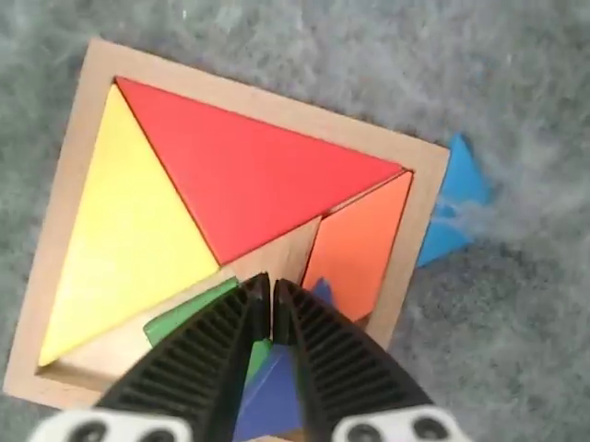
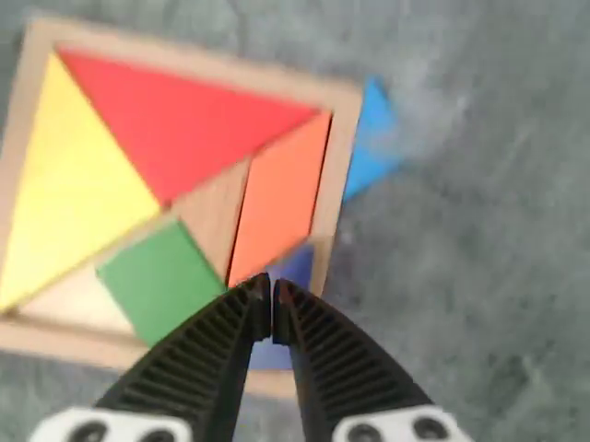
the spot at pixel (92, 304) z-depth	0.157 metres
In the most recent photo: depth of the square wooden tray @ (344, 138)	0.155 metres
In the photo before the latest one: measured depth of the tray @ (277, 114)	0.138 metres
